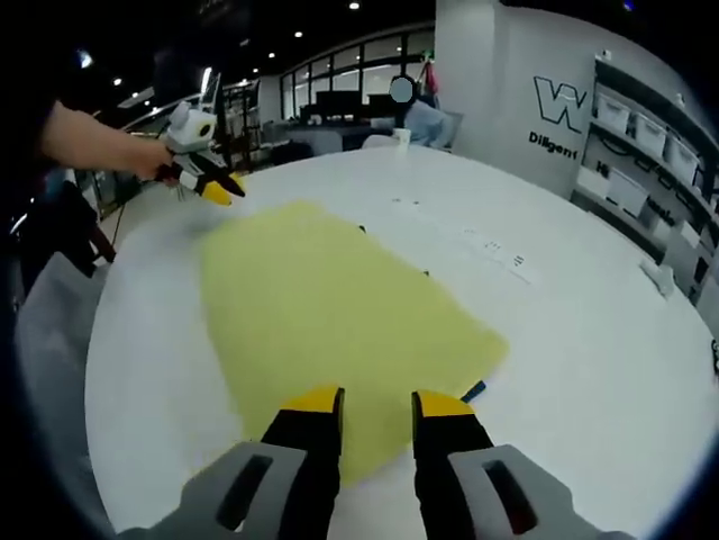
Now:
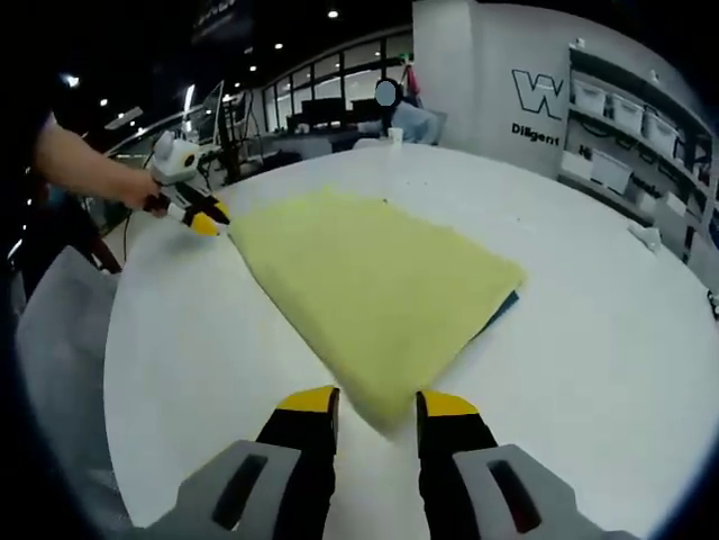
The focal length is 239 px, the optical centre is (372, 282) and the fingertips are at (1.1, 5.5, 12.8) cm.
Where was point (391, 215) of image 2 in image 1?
[370, 252]
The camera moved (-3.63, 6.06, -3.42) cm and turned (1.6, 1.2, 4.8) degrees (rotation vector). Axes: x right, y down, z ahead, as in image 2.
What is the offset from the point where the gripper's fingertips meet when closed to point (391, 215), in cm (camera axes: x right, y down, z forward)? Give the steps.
In image 1: (370, 252)
Lens distortion: small
With the camera's turn undone = (370, 252) rotated by (-1.6, -1.2, -4.8) degrees = (363, 259)
Shift in y = 259 - 215 = 44 px
Pixels from centre = 259 - 282 = -23 px
Depth = (focal length * move down - pixels from centre * move ahead) / shift = (239 * 6.06 - (-23) * (-3.42)) / 44 = (1448.34 - 78.66) / 44 = 1369.68 / 44 = 31.1 cm
Right of the camera ~ 2.6 cm
Down from the camera ~ -9.0 cm
Offset = (right, down, depth) - fingertips = (2.6, -9.0, 31.1) - (1.1, 5.5, 12.8) = (1.5, -14.5, 18.3) cm
Is that point where the fingertips would close? no
